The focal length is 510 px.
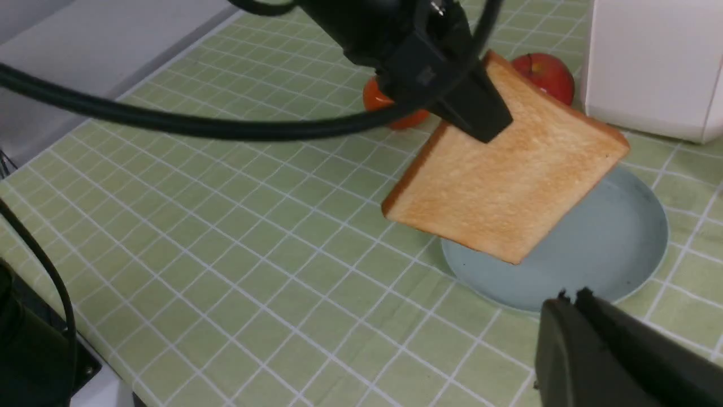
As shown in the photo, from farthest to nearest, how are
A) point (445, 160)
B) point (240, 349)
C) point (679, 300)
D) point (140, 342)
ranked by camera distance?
point (140, 342)
point (240, 349)
point (679, 300)
point (445, 160)

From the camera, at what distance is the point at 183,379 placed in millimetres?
468

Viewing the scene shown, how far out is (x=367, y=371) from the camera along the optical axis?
0.42 m

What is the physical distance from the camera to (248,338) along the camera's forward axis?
1.574 ft

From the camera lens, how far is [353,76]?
2.470ft

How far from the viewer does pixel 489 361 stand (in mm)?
399

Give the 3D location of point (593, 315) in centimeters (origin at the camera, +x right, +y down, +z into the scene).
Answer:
(4.3, 2.0, 10.0)

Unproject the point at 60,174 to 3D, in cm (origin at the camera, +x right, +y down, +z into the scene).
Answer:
(-48.6, -6.0, 80.2)

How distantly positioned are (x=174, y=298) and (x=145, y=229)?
0.463 feet

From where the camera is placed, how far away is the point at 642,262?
41.1 centimetres

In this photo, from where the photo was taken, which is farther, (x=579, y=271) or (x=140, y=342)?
(x=140, y=342)

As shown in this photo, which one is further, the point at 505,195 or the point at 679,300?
the point at 679,300

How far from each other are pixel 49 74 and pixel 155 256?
811 millimetres

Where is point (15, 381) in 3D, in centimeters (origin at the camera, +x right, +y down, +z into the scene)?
(-28.7, 13.6, 41.1)

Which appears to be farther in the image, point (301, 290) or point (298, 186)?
point (298, 186)

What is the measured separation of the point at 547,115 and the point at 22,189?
32.48 inches

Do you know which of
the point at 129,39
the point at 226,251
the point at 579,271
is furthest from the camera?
the point at 129,39

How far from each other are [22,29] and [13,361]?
1.35m

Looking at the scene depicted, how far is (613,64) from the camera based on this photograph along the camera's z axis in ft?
1.50

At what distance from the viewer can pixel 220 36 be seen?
3.315 ft

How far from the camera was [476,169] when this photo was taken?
30.9 centimetres

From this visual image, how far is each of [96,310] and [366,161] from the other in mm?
343

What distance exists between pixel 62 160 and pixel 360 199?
21.92 inches
